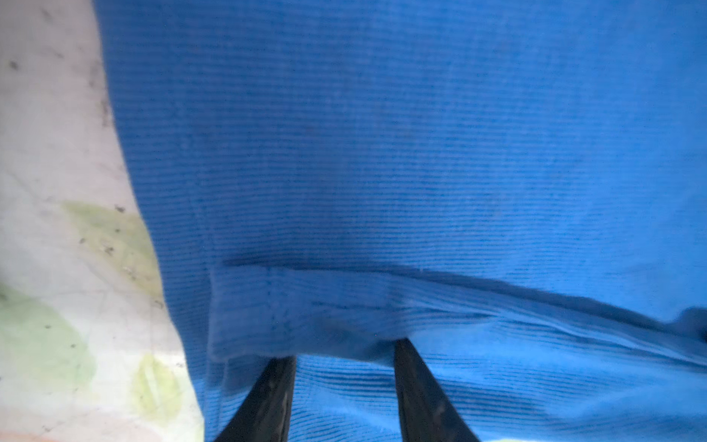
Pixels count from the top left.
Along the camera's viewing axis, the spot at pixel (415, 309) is 3.4 inches out.
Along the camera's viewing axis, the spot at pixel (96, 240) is 2.9 inches out.
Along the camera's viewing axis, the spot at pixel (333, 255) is 3.2 inches out.
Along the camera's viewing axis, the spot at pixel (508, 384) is 4.3 inches out.
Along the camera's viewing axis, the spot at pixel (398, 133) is 2.7 inches out.
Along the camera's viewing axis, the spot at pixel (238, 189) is 2.7 inches out.
